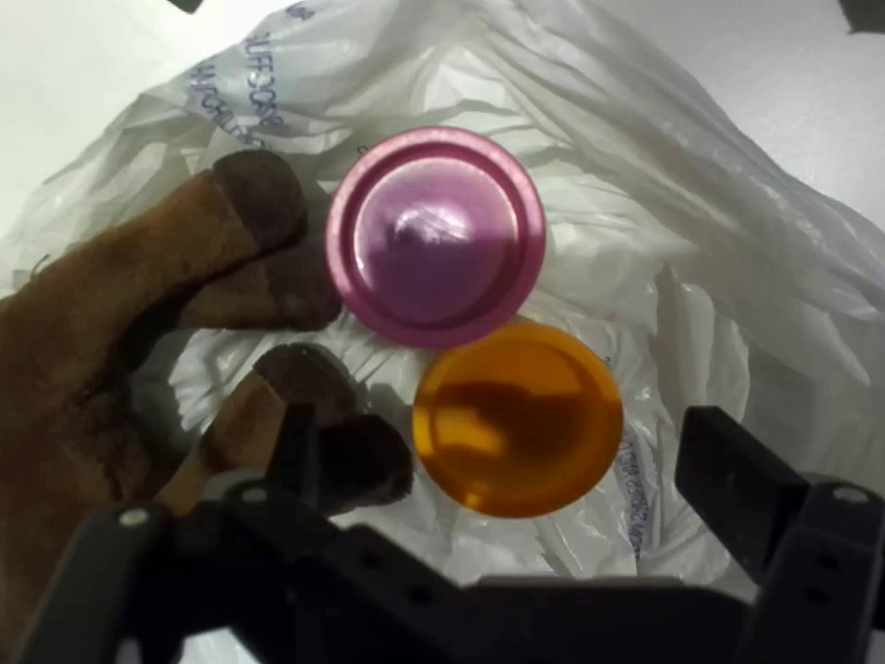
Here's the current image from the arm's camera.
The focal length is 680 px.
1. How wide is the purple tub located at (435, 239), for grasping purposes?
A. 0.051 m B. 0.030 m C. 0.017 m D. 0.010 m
A.
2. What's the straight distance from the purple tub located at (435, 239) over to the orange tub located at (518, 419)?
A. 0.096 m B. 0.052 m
B.
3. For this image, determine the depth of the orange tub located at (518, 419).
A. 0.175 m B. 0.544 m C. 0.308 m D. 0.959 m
A.
